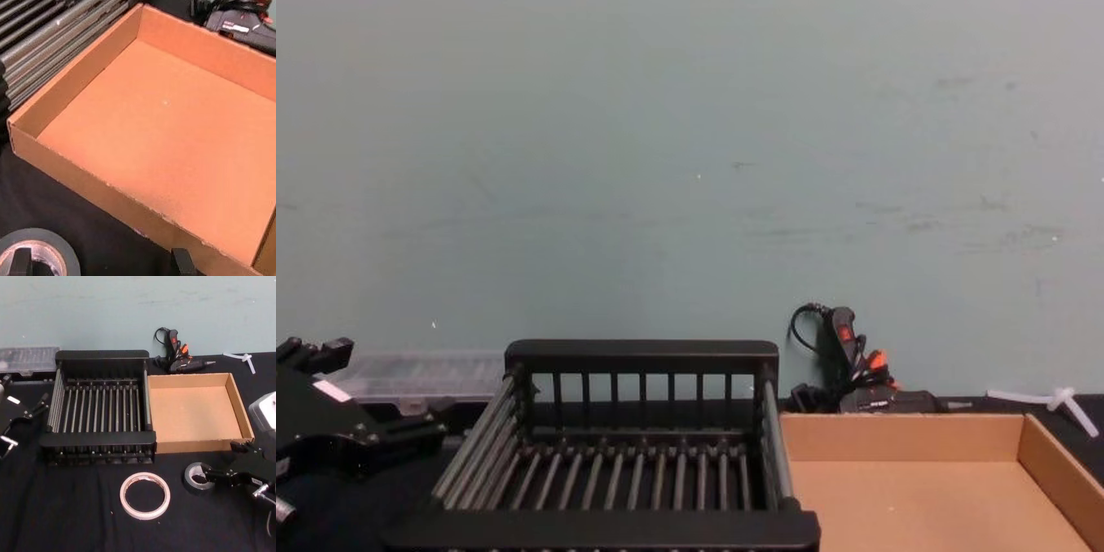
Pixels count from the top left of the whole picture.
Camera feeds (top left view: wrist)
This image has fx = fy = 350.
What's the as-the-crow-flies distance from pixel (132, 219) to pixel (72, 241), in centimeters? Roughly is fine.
around 4 centimeters
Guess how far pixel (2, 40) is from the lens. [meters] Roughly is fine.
around 0.34 meters
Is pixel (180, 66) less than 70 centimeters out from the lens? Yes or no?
yes
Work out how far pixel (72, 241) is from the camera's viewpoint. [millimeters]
around 230 millimeters
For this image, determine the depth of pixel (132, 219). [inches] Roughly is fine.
around 9 inches
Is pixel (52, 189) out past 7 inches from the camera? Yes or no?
yes
